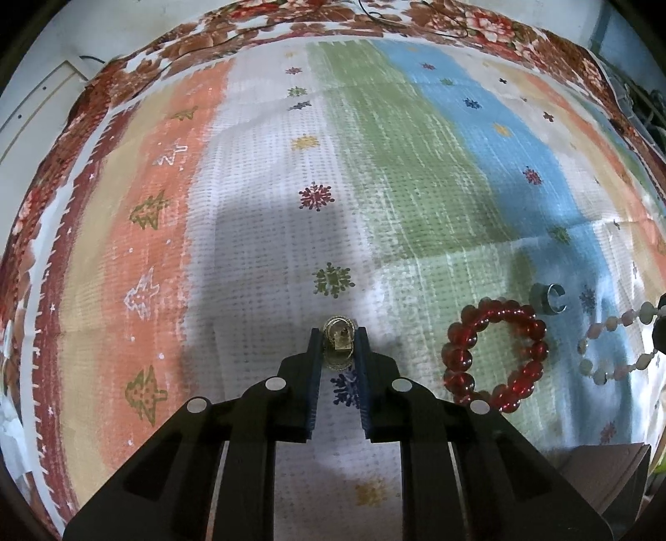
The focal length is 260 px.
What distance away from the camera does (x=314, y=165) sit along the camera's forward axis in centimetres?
17.1

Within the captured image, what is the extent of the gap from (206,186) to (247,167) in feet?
0.114

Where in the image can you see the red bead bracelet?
(495, 354)

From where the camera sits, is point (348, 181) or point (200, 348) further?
point (348, 181)

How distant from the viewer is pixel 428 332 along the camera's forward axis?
12.7 centimetres

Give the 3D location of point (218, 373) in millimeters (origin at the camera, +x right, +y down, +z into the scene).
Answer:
(-63, 53, 119)

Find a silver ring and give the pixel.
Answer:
(549, 296)

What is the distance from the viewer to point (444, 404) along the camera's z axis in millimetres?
68

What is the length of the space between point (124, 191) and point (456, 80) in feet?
1.352

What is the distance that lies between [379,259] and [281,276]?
56 mm

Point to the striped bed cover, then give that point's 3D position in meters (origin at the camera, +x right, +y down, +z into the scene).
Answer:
(258, 258), at (-0.046, -0.009, 0.144)

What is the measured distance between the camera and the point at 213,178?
0.556ft

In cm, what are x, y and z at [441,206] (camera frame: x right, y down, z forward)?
(6.9, -4.5, 15.6)

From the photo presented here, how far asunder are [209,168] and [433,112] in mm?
209

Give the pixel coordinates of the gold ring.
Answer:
(339,341)

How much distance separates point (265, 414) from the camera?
0.065 m

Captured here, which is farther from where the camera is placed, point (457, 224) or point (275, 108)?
point (275, 108)

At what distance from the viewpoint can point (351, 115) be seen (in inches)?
7.72

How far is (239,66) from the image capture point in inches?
10.29

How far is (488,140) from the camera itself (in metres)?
0.184

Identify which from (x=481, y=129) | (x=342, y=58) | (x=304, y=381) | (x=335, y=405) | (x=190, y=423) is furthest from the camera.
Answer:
(x=342, y=58)
